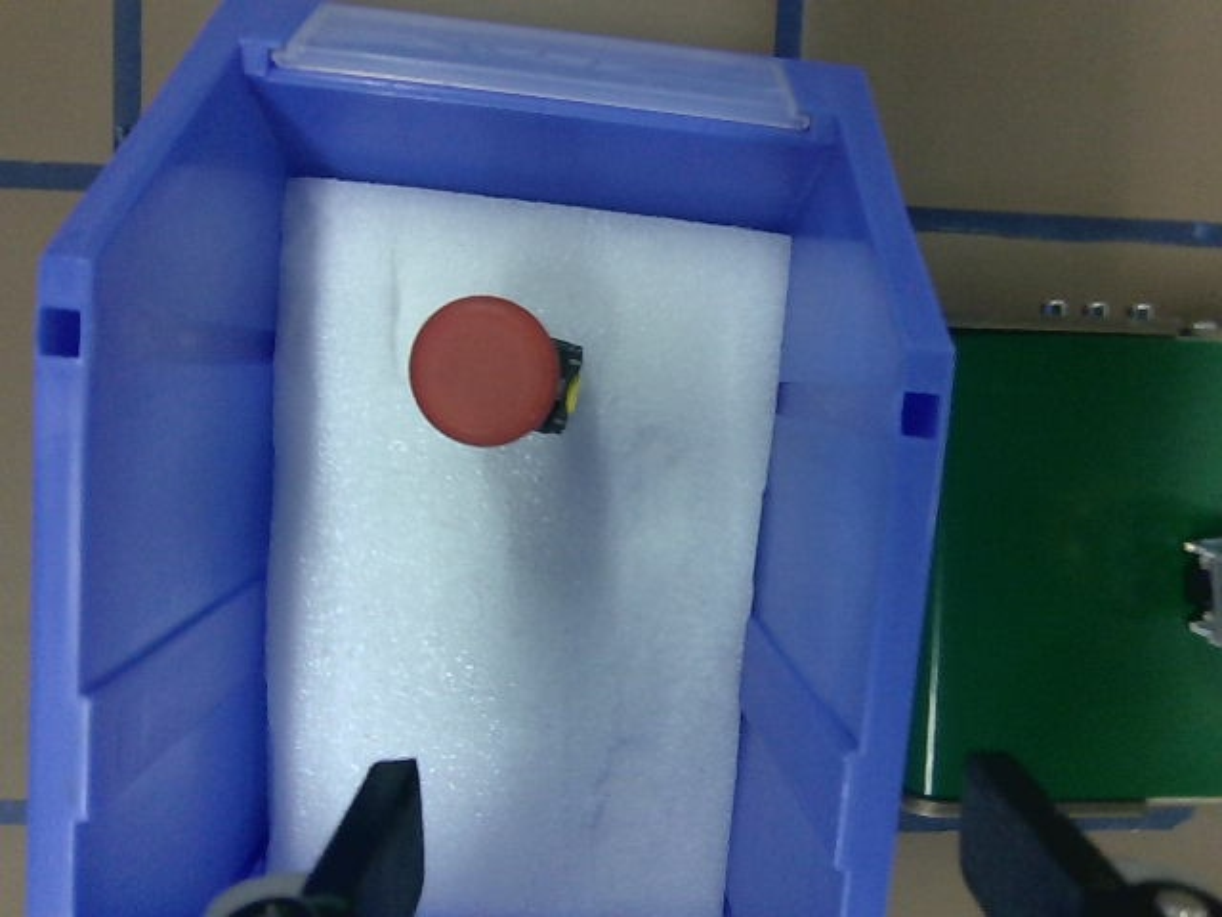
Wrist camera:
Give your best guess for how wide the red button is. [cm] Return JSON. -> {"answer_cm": 3.7}
